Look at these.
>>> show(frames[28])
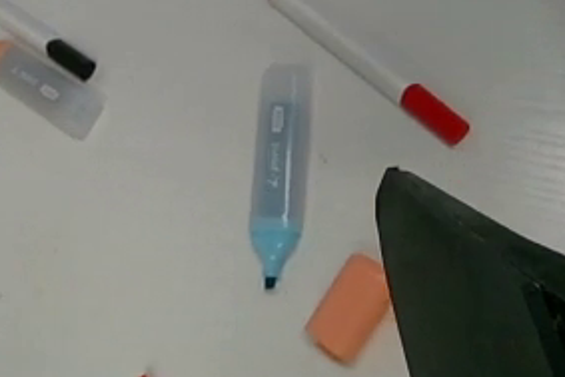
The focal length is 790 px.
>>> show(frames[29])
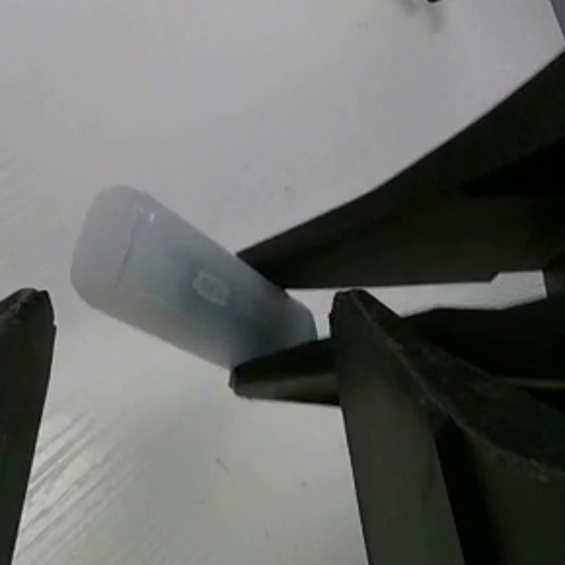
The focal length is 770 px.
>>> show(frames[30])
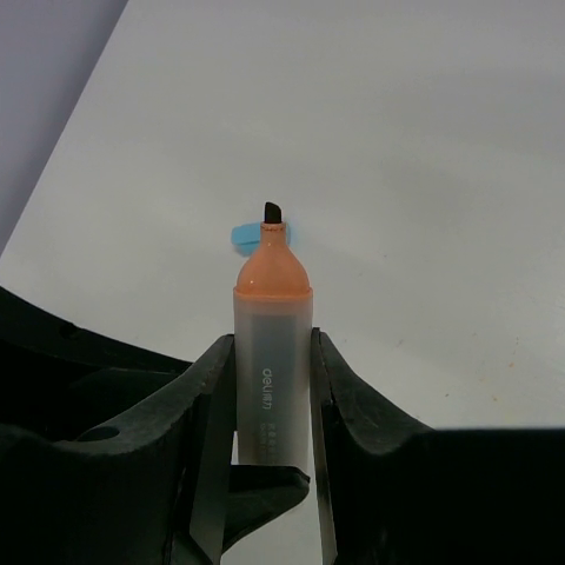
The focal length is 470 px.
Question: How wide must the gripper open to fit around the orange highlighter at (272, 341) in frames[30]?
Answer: 0.9 inches

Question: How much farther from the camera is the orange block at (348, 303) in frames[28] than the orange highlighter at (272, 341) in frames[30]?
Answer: 7.4 inches

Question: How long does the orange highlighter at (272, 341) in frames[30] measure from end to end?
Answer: 3.1 inches

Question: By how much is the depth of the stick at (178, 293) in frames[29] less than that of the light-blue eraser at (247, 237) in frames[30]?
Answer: 8.8 inches

